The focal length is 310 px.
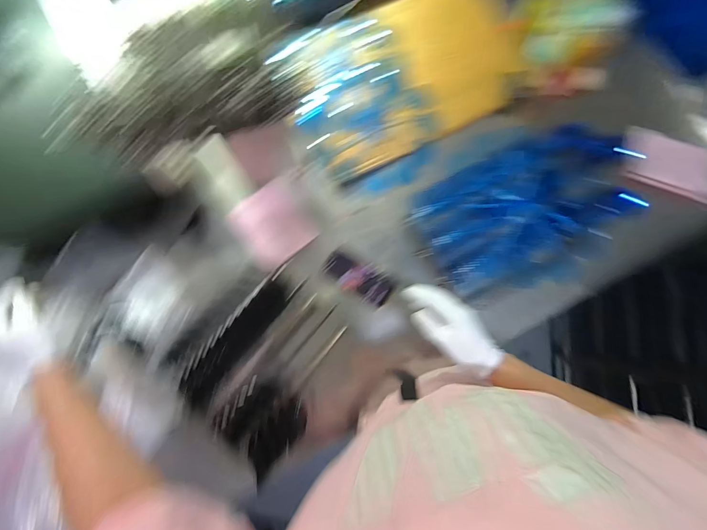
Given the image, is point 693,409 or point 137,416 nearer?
point 137,416

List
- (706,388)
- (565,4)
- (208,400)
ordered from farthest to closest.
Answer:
(706,388) > (565,4) > (208,400)

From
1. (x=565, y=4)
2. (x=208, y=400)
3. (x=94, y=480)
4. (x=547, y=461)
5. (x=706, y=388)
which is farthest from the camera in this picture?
(x=706, y=388)

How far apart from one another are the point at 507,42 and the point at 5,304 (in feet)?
3.38

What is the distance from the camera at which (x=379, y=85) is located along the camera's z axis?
0.77 metres

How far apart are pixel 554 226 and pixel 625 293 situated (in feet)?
2.46

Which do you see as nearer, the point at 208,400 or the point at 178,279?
the point at 208,400

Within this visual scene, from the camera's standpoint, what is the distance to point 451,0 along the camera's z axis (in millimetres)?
719

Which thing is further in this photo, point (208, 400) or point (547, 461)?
point (208, 400)

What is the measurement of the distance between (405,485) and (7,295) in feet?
1.86

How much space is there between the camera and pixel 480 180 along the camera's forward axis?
605mm

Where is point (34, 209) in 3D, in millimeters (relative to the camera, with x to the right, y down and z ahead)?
(-818, -143, 795)

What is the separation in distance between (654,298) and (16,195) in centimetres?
180.9

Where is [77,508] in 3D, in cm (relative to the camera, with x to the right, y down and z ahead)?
(-29.0, 25.6, 32.6)

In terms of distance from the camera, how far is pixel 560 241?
1.936 feet

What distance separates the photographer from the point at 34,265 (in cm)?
64.0

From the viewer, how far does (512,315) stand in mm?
604

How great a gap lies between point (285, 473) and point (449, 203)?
0.60 m

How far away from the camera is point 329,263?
2.232 ft

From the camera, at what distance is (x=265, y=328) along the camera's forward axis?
61.9 cm

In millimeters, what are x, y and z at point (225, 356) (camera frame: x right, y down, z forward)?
(-242, 172, 584)

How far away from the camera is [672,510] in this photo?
0.20 metres

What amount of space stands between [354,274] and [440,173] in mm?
280
